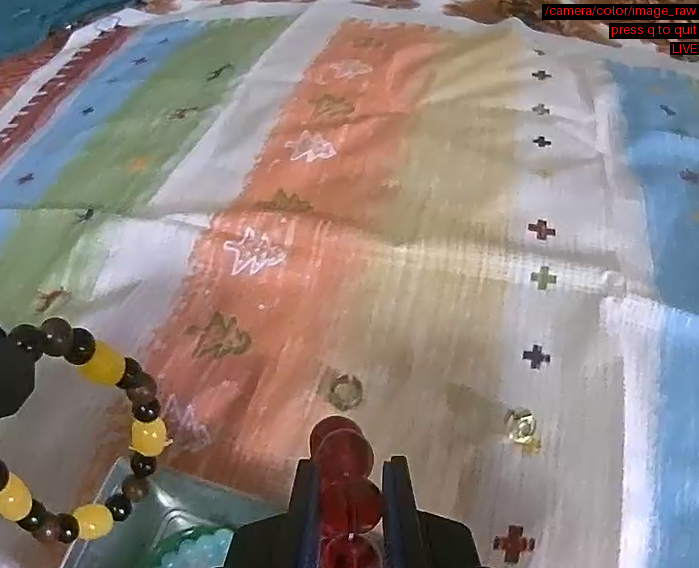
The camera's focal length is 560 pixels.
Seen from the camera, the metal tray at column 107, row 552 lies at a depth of 8.4 in.
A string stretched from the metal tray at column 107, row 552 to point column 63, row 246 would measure 10.4 in.
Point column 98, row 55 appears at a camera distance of 25.9 in.
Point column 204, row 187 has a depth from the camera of 17.4 in.
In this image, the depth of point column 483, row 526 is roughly 10.0 in.
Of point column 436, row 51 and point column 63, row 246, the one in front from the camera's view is point column 63, row 246.
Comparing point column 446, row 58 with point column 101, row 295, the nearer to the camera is point column 101, row 295.
